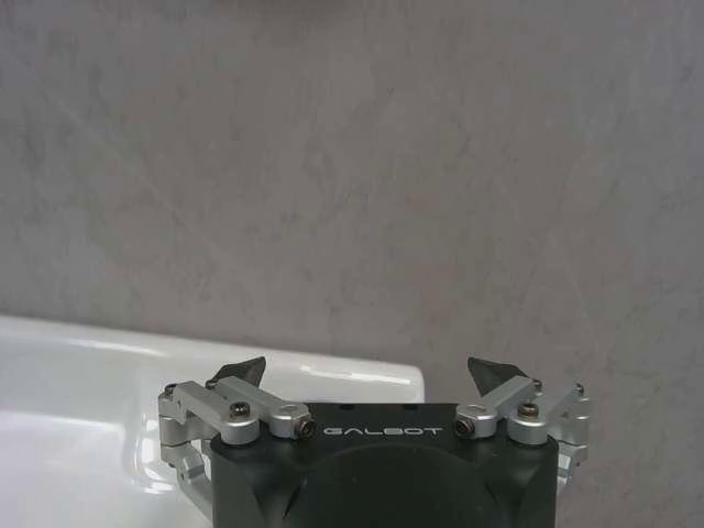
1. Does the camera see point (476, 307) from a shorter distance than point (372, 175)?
no
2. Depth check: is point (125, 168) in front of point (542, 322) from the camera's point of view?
yes
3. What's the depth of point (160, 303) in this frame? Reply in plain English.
The depth of point (160, 303) is 32.0 cm.
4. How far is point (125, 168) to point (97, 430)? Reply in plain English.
Between point (125, 168) and point (97, 430), the distance is 18.7 cm.
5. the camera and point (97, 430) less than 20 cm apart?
no
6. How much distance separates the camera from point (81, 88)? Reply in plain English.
From the viewpoint of this photo, point (81, 88) is 26.1 cm away.
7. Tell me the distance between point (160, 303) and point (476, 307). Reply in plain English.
The estimated distance from point (476, 307) to point (160, 303) is 24.6 cm.
